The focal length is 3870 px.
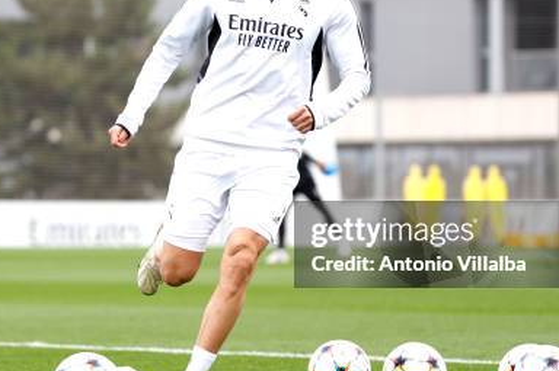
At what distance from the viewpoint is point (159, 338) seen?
29159 millimetres

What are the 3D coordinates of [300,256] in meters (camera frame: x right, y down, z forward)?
(0.30, 1.01, 54.68)

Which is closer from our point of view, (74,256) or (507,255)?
(507,255)

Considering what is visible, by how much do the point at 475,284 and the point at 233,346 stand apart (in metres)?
19.3

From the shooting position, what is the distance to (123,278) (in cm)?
5033

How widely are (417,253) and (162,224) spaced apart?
15727mm

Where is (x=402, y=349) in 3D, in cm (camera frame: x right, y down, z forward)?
(61, 82, 1921)

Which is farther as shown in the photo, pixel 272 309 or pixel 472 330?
pixel 272 309

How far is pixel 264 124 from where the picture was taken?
1859cm

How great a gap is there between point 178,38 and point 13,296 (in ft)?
77.9

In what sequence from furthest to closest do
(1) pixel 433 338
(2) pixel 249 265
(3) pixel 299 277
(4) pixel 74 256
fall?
(4) pixel 74 256 → (3) pixel 299 277 → (1) pixel 433 338 → (2) pixel 249 265

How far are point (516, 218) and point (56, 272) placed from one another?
19734mm

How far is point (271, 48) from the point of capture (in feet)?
60.8

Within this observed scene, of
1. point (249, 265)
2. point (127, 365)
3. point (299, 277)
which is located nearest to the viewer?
point (249, 265)

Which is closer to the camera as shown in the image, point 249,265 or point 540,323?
point 249,265

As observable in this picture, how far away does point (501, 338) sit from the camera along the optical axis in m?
28.7

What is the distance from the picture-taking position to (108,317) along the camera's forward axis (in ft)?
113

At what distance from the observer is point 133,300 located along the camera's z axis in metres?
40.3

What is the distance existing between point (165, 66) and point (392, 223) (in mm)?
22605

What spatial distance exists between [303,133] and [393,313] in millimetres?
17149

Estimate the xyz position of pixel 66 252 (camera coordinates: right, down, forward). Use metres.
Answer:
(-4.01, 1.26, 72.71)

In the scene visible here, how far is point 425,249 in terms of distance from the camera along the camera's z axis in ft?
112

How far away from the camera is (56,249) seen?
77.8 meters
